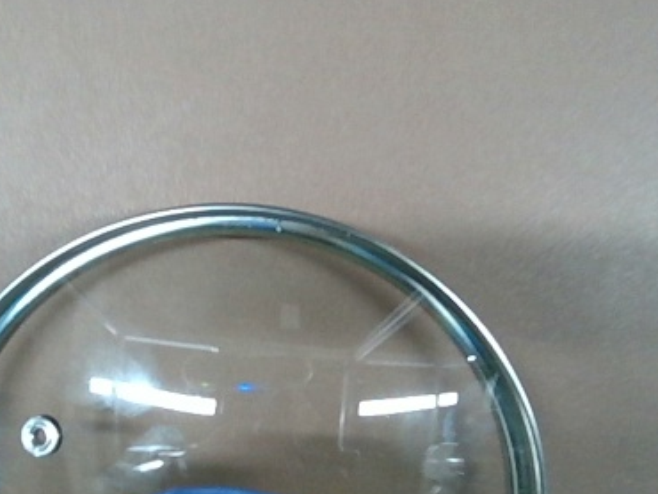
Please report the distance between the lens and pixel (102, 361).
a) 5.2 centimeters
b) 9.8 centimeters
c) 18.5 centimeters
c) 18.5 centimeters

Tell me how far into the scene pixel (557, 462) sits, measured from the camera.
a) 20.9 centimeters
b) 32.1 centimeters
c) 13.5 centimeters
a) 20.9 centimeters

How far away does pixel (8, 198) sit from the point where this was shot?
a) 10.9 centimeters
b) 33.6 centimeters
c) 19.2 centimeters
c) 19.2 centimeters

